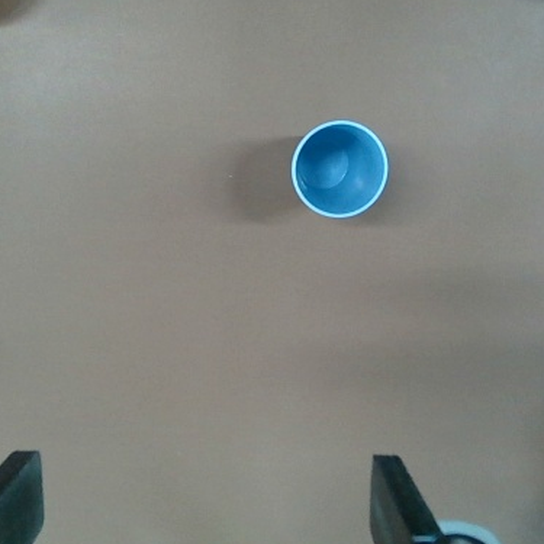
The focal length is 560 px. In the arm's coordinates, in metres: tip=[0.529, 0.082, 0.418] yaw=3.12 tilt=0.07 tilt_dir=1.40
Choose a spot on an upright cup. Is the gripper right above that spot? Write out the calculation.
Upright cup: at (340, 170)
Where the gripper would land: (238, 245)
Error right in the image ≈ 0.101 m
Error up in the image ≈ 0.076 m
Image right, in the arm's axes = (cos(yaw), sin(yaw)) = (cos(3.12), sin(3.12)) = (-1.000, 0.022)
Image up, in the arm's axes = (-sin(yaw), cos(yaw)) = (-0.022, -1.000)
Move = error right · image right + error up · image up = 0.101 · (-1.000, 0.022) + 0.076 · (-0.022, -1.000) = (-0.103, -0.074) m
New position = tip + move = (0.529, 0.082) + (-0.103, -0.074) = (0.426, 0.008) m
Length of the move = √((-0.103)² + (-0.074)²) = 0.127 m
Lined up (within 0.02 m)? 0.127 ≥ 0.02, so no
